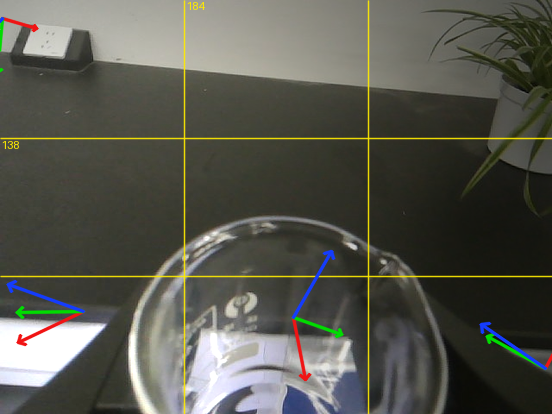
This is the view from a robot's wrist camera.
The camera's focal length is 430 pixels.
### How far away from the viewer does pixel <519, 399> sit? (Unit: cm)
6.7 cm

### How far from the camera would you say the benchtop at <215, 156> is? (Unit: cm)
69.7 cm

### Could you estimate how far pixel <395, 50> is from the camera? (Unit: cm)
103.4 cm

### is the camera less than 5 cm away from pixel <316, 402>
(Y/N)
N

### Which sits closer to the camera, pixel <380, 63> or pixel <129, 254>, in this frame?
pixel <129, 254>

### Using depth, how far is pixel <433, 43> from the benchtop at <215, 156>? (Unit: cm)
64.8 cm

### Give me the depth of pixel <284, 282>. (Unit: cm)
11.4 cm

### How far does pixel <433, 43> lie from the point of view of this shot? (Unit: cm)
102.7 cm

